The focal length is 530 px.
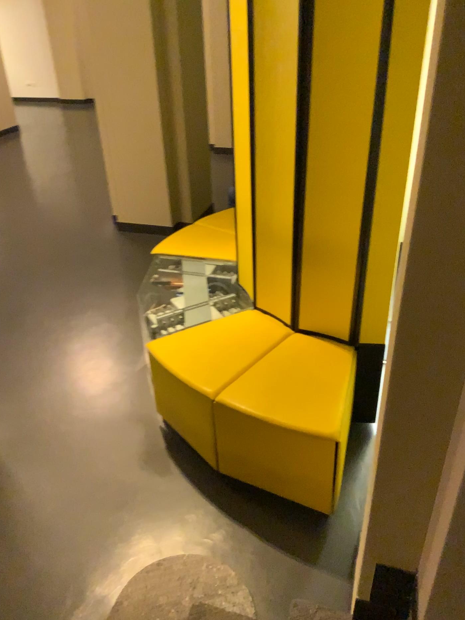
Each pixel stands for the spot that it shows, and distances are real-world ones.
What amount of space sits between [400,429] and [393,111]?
1254 millimetres

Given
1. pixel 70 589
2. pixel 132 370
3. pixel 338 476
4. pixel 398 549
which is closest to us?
pixel 398 549

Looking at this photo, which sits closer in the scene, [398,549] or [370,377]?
[398,549]

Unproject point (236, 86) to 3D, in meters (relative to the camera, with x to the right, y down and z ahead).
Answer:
(0.02, -0.96, 2.25)

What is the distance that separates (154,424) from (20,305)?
1.65m

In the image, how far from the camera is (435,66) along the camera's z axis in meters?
0.71

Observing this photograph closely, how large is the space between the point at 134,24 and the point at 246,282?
2470mm

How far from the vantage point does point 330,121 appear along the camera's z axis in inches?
76.7

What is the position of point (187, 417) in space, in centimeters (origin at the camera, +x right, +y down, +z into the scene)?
(-20, 47, 232)

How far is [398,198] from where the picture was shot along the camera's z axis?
79.3 inches

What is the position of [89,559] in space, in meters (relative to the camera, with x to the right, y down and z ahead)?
(-0.55, 0.96, 2.06)

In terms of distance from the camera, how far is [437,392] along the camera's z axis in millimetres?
983

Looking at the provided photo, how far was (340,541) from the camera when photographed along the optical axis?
2.09m

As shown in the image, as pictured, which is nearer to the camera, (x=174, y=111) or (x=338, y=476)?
(x=338, y=476)

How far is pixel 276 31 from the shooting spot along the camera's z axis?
1945mm

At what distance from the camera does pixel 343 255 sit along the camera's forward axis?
2197 millimetres

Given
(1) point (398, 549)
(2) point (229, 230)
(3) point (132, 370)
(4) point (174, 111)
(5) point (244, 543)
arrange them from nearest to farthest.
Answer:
(1) point (398, 549) < (5) point (244, 543) < (3) point (132, 370) < (2) point (229, 230) < (4) point (174, 111)

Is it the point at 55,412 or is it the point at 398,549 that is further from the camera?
the point at 55,412

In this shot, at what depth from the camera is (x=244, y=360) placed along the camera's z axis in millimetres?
2297

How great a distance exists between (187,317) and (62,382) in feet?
2.84

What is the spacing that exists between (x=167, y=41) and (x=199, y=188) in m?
1.29

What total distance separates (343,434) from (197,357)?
2.32ft

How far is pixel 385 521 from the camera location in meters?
1.20
